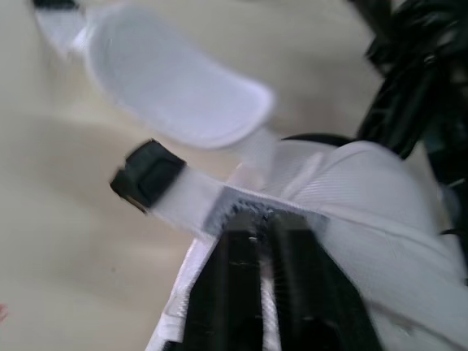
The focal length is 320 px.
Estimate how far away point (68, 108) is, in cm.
14.0
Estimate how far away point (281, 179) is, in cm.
12.0
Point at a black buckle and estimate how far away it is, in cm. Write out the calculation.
Pixel: (152, 168)
Endpoints: (128, 201), (165, 149)
Apparent size = sqrt((165 - 128)**2 + (201 - 149)**2) = 64 px
Physical size ~ 2.2 cm
Depth = focal length * physical size / apparent size = 320 * 2.2 / 64 = 11.0 cm
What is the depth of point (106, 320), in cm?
11.2
